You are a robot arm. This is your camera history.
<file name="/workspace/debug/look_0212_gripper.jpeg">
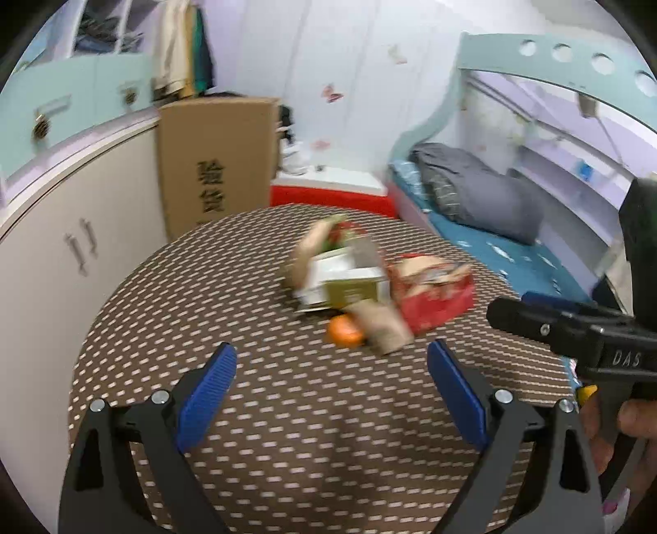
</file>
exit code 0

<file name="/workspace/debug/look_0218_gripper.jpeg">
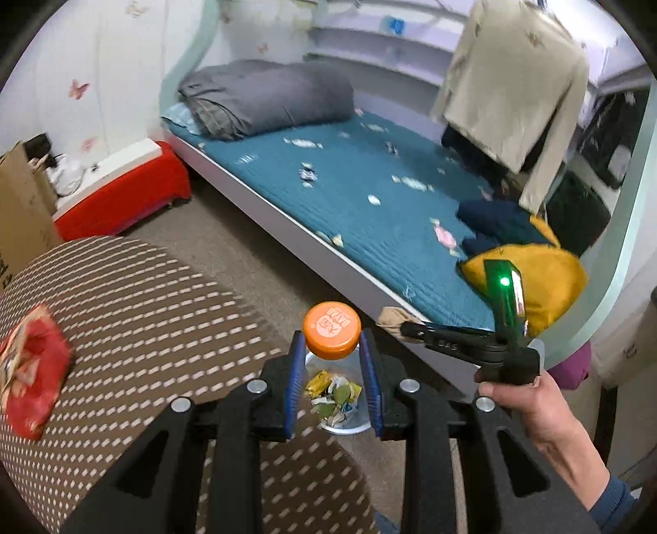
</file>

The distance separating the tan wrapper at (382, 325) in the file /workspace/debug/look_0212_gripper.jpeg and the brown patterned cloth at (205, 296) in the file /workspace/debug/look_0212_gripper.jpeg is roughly one hundred sixty-four millimetres.
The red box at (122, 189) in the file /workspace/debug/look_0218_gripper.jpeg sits eight hundred fifty-nine millimetres from the camera.
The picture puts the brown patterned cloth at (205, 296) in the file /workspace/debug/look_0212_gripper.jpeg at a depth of two hundred twenty-one millimetres.
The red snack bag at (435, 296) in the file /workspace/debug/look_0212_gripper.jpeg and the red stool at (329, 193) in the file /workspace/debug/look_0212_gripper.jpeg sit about one thousand one hundred eighty-seven millimetres from each other.
